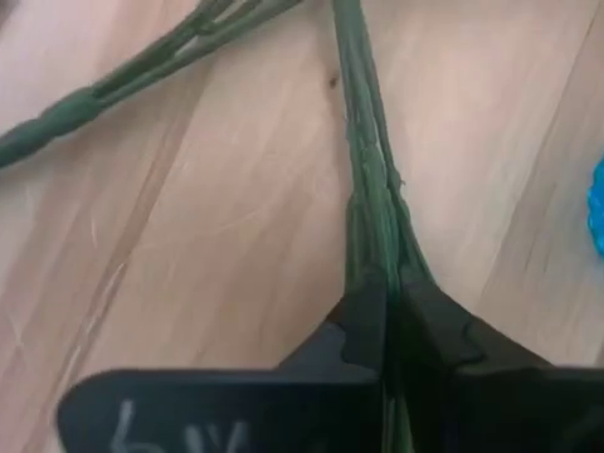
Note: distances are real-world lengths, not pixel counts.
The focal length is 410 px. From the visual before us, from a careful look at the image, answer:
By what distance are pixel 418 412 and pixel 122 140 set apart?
8.9cm

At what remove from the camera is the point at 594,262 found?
0.12 meters

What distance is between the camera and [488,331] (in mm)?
69

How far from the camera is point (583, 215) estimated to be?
0.12 meters

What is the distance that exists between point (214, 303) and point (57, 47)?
0.233 ft

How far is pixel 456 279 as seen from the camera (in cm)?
11.3

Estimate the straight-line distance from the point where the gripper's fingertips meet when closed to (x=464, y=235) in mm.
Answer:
30

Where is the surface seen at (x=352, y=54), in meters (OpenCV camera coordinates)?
(0.013, -0.044, 0.104)

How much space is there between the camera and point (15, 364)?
0.10 metres

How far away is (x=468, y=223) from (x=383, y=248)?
2.9 centimetres

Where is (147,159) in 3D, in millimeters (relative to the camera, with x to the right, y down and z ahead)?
(-37, -16, 103)

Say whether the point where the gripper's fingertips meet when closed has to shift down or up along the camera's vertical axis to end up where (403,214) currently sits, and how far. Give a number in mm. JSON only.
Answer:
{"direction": "up", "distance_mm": 21}

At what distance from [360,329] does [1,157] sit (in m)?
0.09

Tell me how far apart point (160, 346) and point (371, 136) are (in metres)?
0.07

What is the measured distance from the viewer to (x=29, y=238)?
3.98 inches

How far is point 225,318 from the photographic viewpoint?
10.7 cm

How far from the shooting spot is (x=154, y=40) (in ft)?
0.33

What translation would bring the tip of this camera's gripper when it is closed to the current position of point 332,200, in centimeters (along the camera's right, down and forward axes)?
(-1.2, -2.4, 0.0)

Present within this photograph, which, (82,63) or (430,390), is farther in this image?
(82,63)

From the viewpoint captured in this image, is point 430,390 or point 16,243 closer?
point 430,390

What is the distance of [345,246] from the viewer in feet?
0.36

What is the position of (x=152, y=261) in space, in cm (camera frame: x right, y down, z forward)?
(-3.6, 0.8, 10.4)

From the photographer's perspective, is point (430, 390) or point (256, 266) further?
point (256, 266)

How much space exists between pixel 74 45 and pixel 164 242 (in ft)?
0.17

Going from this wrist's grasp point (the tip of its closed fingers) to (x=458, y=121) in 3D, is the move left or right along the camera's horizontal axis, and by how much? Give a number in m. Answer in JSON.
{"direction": "right", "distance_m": 0.024}
